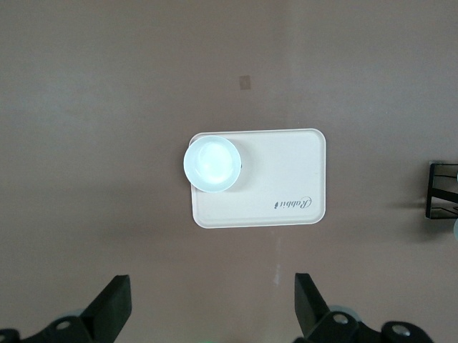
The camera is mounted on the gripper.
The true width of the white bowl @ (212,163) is 12 centimeters.
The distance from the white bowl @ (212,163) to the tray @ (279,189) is 17 centimeters.
